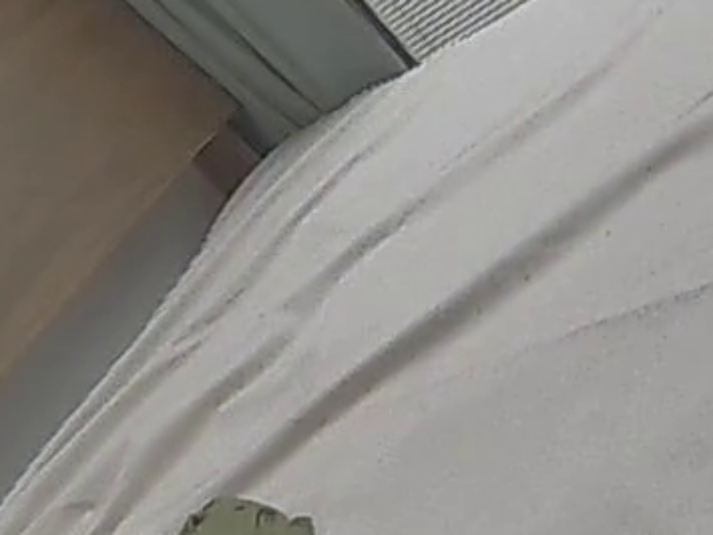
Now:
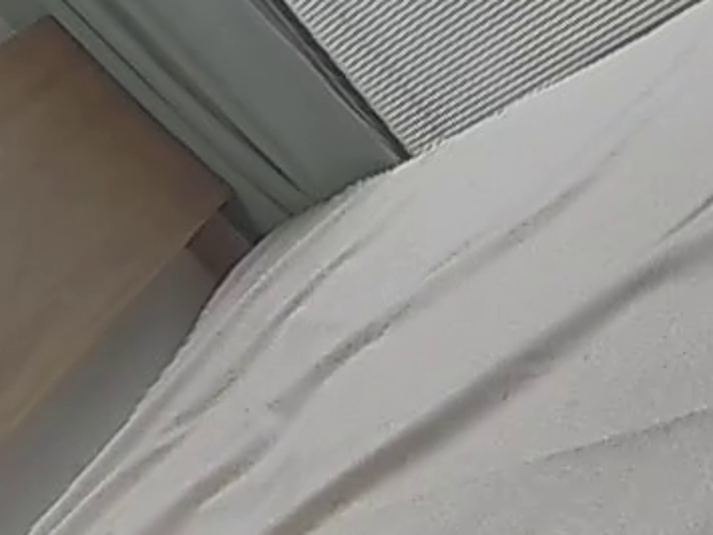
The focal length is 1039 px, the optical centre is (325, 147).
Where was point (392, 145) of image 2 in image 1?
[400, 52]
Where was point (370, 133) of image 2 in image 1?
[377, 41]
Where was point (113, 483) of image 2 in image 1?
[129, 393]
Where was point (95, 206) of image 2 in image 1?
[102, 121]
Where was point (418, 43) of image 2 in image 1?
out of view
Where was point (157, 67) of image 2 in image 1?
out of view
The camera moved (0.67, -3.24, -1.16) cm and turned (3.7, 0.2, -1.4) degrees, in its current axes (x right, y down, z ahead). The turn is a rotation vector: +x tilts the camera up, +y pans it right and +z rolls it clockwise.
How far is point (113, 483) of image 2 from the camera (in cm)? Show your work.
In image 1: (129, 393)
Lens distortion: too large to triangulate
Depth by eye ≈ 103.0 cm
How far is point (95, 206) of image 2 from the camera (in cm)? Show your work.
In image 1: (102, 121)
Lens distortion: small
Corrected for the turn = (102, 121) rotated by (-3.7, -0.2, 1.4) degrees = (98, 183)
Parallax in y = 183 − 206 = -23 px
Pixels from centre = 183 − 147 = 36 px
Depth = (focal length × move down − pixels from centre × move ahead) ÷ parallax = (1039 × (-3.24) − 36 × (-1.16)) ÷ (-23) = (-3366.36 − (-41.76)) ÷ (-23) = -3324.6 ÷ (-23) = 144.5 cm
